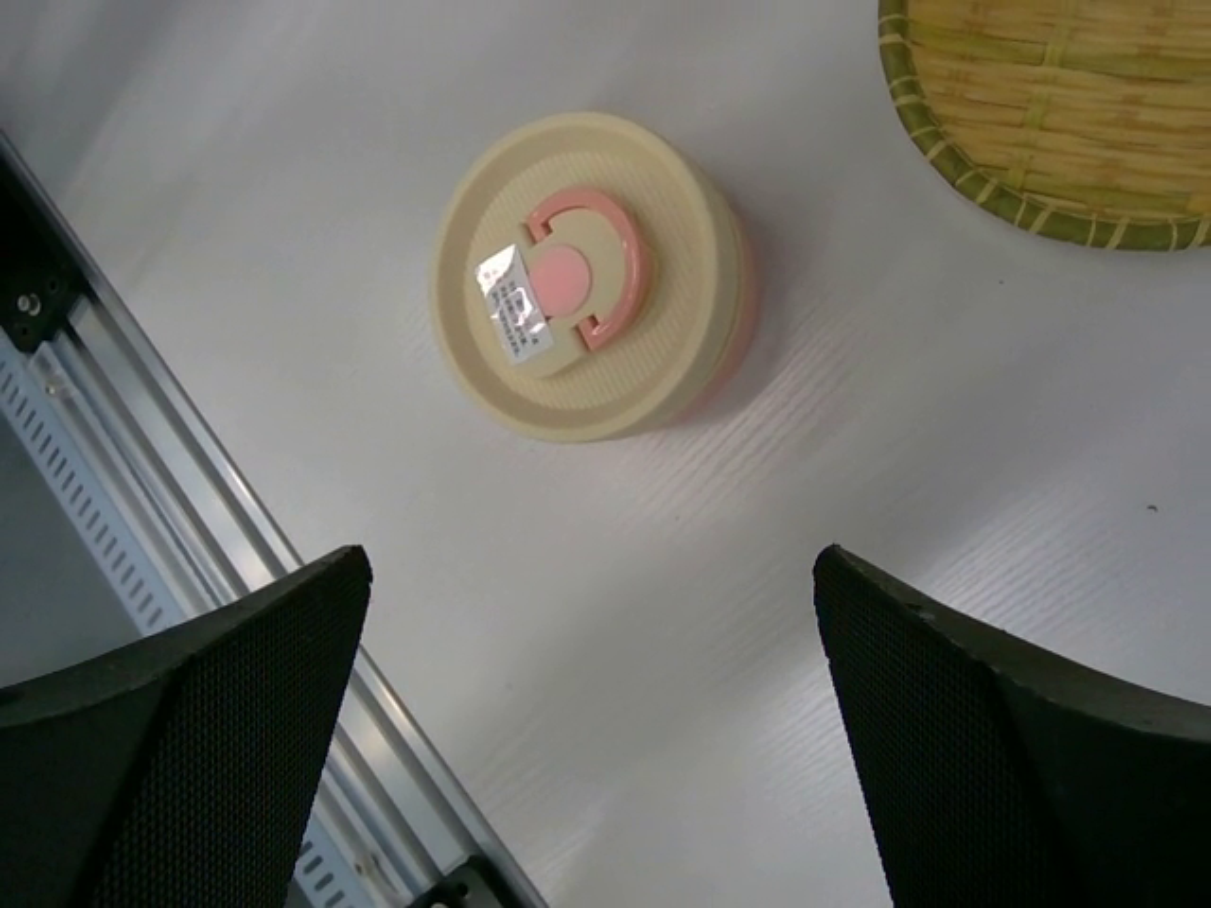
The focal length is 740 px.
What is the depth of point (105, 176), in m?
0.45
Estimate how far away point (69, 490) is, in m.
0.47
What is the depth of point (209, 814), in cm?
9.1
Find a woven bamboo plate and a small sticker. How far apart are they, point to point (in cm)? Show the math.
Woven bamboo plate: at (1062, 112), depth ~ 24.8 cm
Small sticker: at (523, 330), depth ~ 26.7 cm
Gap in the image plane ~ 19.7 cm
Depth gap = 26.7 - 24.8 = 1.9 cm
Total distance = sqrt(gap in the image plane**2 + depth gap**2) = sqrt(19.7**2 + 1.9**2) = 19.8 cm
